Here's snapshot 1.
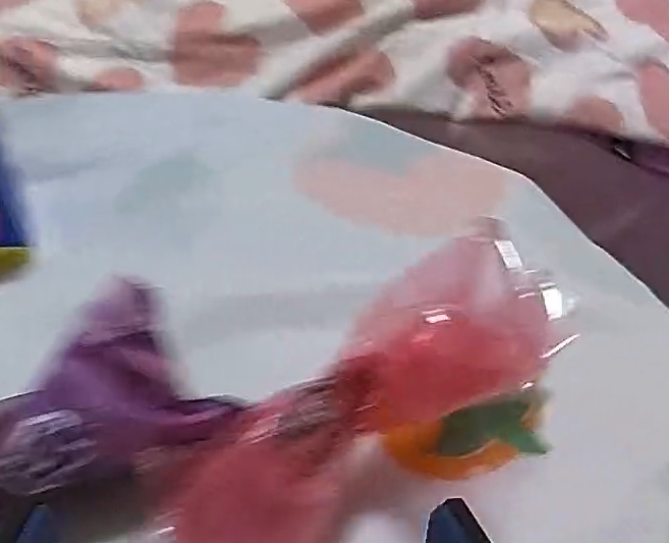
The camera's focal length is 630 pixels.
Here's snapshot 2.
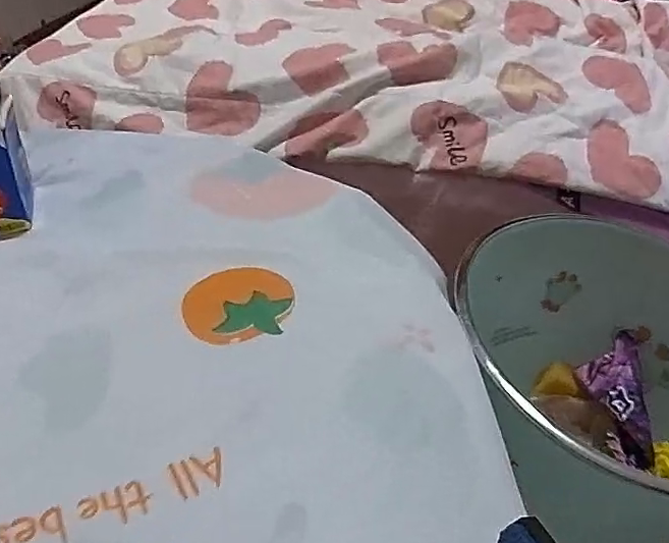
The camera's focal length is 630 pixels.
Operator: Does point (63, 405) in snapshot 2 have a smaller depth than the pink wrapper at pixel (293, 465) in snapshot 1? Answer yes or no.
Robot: No.
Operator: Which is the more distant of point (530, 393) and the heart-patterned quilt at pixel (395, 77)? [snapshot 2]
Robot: heart-patterned quilt at pixel (395, 77)
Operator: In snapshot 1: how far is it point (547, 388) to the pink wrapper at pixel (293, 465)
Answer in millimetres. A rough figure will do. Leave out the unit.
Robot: 88
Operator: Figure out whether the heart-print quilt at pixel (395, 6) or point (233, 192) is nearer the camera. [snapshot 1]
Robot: point (233, 192)
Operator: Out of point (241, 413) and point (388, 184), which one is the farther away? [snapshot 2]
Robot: point (388, 184)
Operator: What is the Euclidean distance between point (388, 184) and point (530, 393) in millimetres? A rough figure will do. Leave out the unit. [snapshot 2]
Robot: 434
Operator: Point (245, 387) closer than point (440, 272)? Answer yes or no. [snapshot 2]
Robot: Yes.
